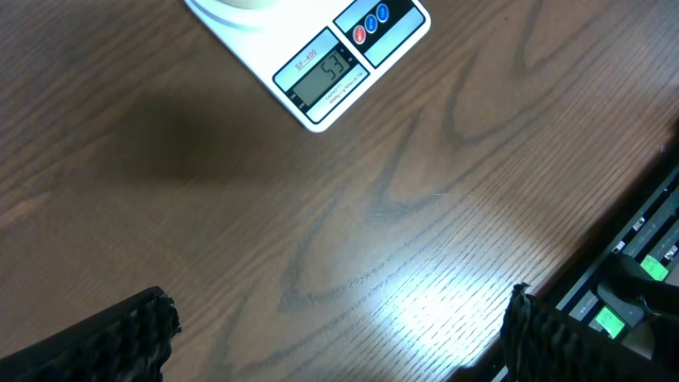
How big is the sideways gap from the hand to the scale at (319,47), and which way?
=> 1.9 centimetres left.
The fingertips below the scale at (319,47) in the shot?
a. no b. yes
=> b
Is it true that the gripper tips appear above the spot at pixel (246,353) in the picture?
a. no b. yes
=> b
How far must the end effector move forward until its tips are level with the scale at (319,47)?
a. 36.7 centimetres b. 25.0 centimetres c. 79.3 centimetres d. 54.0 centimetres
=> b
